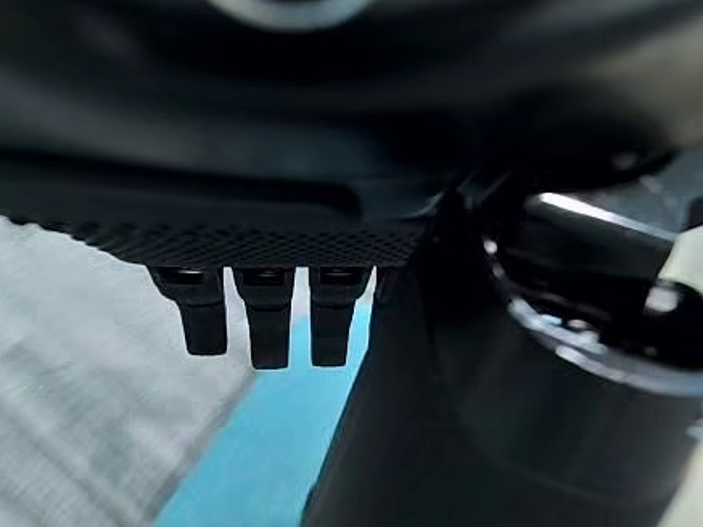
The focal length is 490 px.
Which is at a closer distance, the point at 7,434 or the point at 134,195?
the point at 134,195

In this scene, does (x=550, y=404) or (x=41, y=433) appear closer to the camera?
(x=550, y=404)

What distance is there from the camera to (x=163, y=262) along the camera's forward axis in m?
0.089

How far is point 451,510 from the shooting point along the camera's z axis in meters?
0.070

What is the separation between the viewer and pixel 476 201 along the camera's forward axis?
0.220 ft

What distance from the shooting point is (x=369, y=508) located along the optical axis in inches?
3.09

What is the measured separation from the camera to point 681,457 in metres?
0.065

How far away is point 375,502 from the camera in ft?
0.255

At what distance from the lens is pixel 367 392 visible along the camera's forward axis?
8.1 cm

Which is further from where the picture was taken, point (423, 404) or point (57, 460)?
point (57, 460)

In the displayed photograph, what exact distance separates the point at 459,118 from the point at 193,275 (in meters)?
0.078

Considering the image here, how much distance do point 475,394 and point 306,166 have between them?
3.7 centimetres

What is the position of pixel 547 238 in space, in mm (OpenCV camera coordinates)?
(25, -3, 64)

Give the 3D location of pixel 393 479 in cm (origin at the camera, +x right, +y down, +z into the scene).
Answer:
(0.7, 3.5, 7.5)

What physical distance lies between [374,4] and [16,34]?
1.42 inches

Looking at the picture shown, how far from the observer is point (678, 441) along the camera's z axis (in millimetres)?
63

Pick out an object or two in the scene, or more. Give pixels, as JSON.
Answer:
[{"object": "blue cushion", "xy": [238, 516]}]
